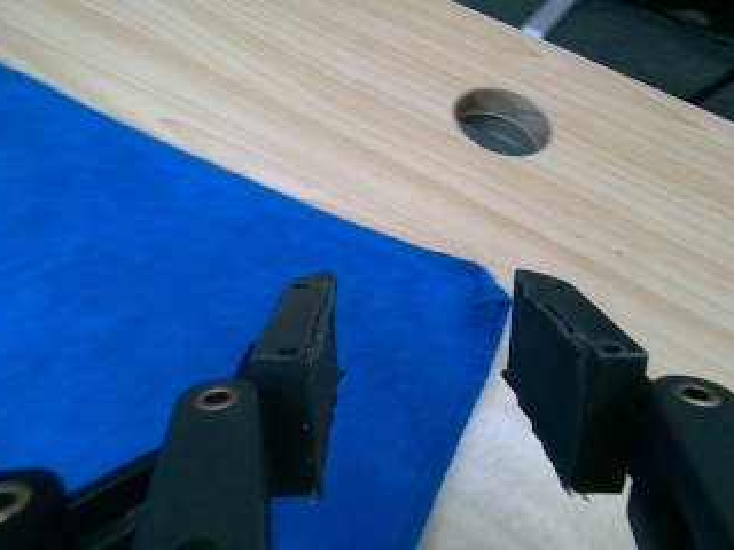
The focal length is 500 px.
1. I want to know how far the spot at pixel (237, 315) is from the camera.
~0.170 m.
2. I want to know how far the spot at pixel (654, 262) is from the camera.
~0.207 m.
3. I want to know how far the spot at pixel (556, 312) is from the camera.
~0.082 m.
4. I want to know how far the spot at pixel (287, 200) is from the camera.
~0.201 m.
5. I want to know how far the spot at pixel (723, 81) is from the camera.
~0.890 m.
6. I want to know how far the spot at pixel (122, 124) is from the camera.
~0.213 m.
